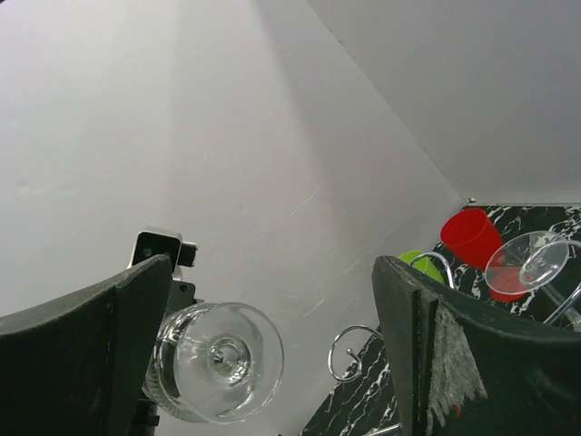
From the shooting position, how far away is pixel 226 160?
0.717 meters

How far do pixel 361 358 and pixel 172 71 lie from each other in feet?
2.336

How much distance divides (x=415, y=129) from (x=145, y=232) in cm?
71.5

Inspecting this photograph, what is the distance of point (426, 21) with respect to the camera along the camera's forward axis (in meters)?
0.631

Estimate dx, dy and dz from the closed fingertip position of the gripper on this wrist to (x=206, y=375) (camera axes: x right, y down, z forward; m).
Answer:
(-0.031, 0.055, 0.016)

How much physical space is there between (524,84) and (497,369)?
0.694m

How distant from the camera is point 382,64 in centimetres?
77.0

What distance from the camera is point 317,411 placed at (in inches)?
30.54

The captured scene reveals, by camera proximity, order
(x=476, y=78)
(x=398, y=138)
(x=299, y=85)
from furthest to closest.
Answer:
(x=398, y=138) → (x=299, y=85) → (x=476, y=78)

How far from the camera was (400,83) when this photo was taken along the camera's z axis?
77.8cm

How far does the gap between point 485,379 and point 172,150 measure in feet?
2.250

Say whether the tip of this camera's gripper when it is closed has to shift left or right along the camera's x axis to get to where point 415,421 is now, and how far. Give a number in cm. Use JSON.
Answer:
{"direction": "right", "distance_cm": 4.4}

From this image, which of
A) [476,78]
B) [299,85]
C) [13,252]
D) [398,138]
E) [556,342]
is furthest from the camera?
[398,138]

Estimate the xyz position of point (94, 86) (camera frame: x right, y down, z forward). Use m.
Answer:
(-0.348, -0.239, 0.627)

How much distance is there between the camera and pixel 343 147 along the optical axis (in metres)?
0.810

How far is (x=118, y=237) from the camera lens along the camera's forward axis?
25.67 inches

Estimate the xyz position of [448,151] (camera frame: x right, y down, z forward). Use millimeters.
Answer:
(372, -165, 838)

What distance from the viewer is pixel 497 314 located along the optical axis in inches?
3.30

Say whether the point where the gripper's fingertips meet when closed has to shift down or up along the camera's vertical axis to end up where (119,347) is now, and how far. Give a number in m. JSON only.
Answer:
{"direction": "down", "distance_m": 0.019}

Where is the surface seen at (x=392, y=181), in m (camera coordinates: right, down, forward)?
(0.245, -0.097, 0.864)

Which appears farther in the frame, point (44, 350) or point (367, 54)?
point (367, 54)

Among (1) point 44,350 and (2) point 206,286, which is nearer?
(1) point 44,350

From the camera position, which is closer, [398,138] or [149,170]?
[149,170]

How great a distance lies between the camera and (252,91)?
72.9 cm

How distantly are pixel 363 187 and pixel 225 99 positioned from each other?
36.4cm

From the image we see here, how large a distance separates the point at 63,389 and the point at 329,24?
2.816 feet

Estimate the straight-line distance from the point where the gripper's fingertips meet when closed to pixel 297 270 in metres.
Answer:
0.642
